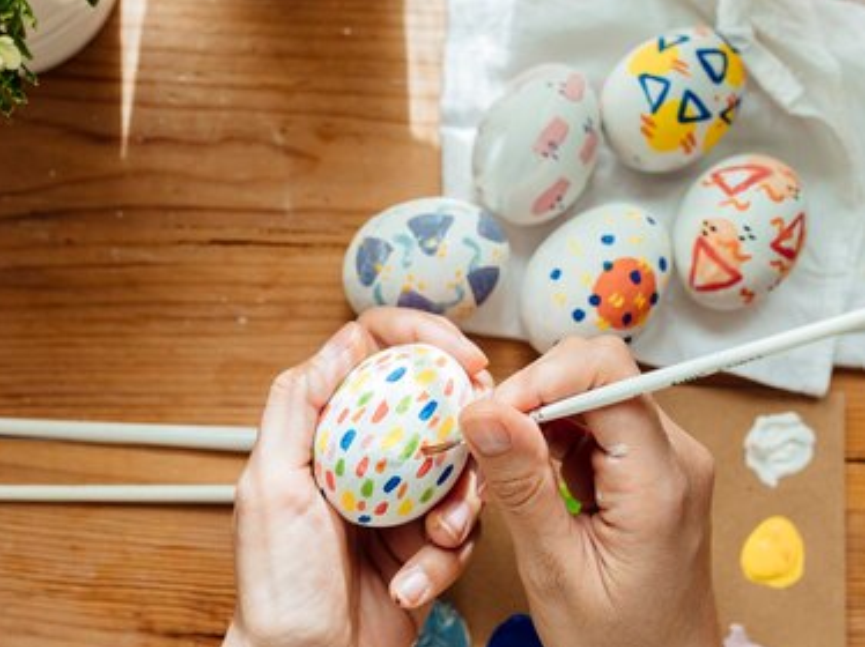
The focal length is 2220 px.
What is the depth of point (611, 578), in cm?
70.0
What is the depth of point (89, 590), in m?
0.776
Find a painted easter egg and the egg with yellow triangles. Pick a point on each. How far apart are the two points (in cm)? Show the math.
Painted easter egg: at (392, 435), depth ≈ 68.4 cm
Egg with yellow triangles: at (671, 98), depth ≈ 74.7 cm
Difference in the image plane ≈ 14.5 cm
Depth difference = 74.7 − 68.4 = 6.3 cm
Straight-line distance = √(difference in the image plane² + depth difference²) = √(14.5² + 6.3²) = 15.8 cm
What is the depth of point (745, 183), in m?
0.745
